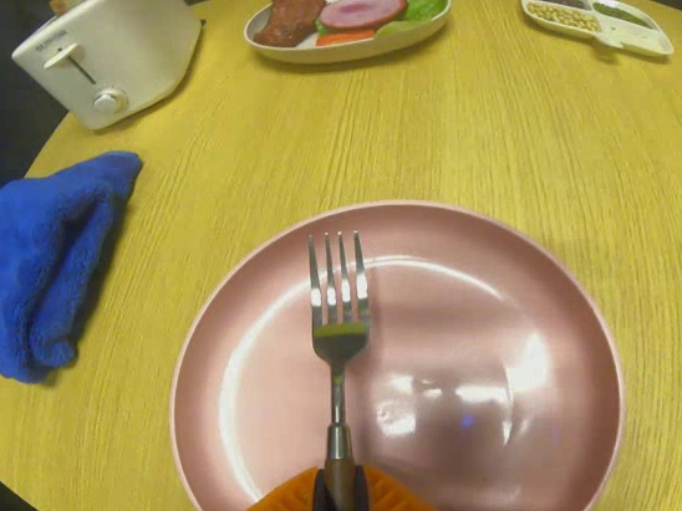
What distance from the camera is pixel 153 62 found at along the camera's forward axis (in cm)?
28.1

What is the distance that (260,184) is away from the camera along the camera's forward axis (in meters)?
0.24

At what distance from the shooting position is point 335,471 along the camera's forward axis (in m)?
0.12

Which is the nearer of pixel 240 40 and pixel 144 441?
pixel 144 441

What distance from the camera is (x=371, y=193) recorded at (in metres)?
0.22

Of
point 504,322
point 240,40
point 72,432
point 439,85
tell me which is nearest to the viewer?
point 504,322

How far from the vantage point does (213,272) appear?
21.1 centimetres

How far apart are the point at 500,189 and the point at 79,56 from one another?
322 mm

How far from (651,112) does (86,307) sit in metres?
0.42

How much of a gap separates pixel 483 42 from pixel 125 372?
0.38 meters

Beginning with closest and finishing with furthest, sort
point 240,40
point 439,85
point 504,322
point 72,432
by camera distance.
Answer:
point 504,322 < point 72,432 < point 439,85 < point 240,40

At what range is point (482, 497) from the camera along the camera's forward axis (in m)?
0.12

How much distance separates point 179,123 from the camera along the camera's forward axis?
0.30 m

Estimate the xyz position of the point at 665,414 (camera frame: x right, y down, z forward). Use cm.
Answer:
(14.0, 7.0, 12.0)

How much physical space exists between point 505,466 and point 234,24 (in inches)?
20.50

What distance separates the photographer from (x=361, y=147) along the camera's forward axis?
0.778ft

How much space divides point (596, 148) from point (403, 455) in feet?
0.73

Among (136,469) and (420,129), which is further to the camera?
(420,129)

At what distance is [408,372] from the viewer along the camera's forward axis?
15.5 centimetres

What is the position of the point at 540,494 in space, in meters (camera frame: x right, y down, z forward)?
(0.076, 0.099, 0.114)

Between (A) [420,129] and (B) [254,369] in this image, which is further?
(A) [420,129]

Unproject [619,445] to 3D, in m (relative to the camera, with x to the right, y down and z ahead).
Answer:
(0.101, 0.073, 0.105)

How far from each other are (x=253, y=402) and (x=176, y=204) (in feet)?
0.52
